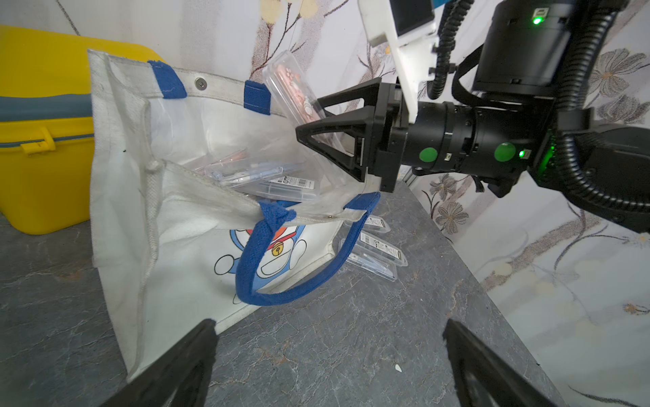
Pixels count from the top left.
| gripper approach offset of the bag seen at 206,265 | 11.4 centimetres. |
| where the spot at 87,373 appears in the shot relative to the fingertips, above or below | Below. |
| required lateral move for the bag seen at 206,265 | Left. |
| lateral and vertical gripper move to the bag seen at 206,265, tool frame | Left: 12.4 centimetres; down: 6.8 centimetres. |
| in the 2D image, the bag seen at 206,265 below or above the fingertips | Above. |
